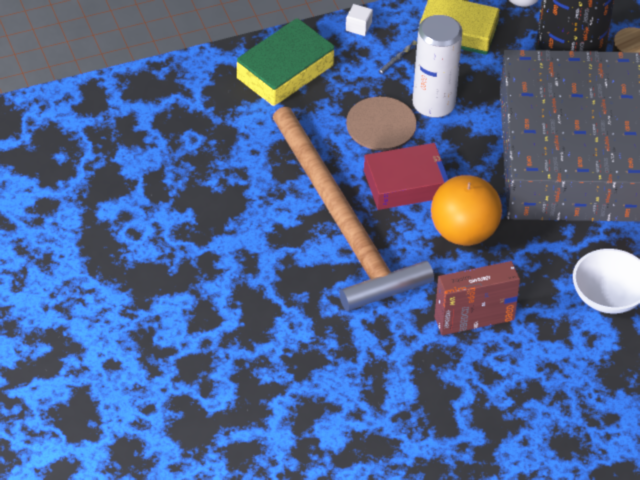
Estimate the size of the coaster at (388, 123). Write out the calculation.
Actual size ≈ 8.5 cm
Edge pixels: (346, 123), (415, 123)
Apparent size = 415 - 346 = 69 px
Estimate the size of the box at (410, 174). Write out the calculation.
Actual size ≈ 9.3 cm
Edge pixels: (368, 182), (444, 169)
Apparent size = √((444 - 368)² + (182 - 169)²) = 77 px
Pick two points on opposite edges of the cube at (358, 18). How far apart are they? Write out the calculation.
Actual size ≈ 3.3 cm
Edge pixels: (355, 32), (362, 7)
Apparent size = √((362 - 355)² + (32 - 7)²) = 26 px
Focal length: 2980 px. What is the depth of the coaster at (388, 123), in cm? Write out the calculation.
Distance = focal length × actual size / apparent size = 2980 × 8.5 / 69 = 367.1 cm
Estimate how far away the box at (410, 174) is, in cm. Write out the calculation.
Distance = focal length × actual size / apparent size = 2980 × 9.3 / 77 = 359.9 cm
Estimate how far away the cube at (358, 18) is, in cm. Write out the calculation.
Distance = focal length × actual size / apparent size = 2980 × 3.3 / 26 = 378.2 cm
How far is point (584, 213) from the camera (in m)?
3.560
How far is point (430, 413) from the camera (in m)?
3.377
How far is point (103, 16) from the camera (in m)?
5.061
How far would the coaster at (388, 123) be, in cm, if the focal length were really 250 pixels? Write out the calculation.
Distance = focal length × actual size / apparent size = 250 × 8.5 / 69 = 30.8 cm
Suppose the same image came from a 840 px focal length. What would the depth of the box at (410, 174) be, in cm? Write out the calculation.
Distance = focal length × actual size / apparent size = 840 × 9.3 / 77 = 101.5 cm
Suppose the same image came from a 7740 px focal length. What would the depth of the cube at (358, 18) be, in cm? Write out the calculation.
Distance = focal length × actual size / apparent size = 7740 × 3.3 / 26 = 982.4 cm
